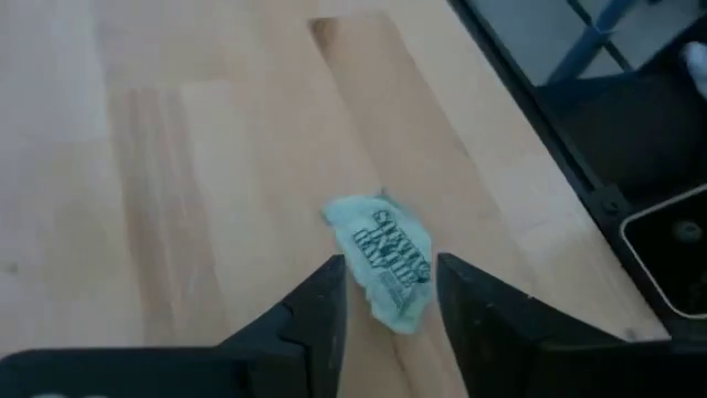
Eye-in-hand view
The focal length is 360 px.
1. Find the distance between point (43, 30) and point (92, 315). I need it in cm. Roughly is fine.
I get 12 cm.
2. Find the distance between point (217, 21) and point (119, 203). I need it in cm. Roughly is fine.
I get 10 cm.
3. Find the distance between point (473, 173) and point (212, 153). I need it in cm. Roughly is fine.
I get 11 cm.
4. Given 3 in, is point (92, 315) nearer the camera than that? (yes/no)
no
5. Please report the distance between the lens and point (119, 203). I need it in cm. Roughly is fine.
Maybe 12 cm.
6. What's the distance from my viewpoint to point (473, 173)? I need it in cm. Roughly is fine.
The depth is 16 cm.
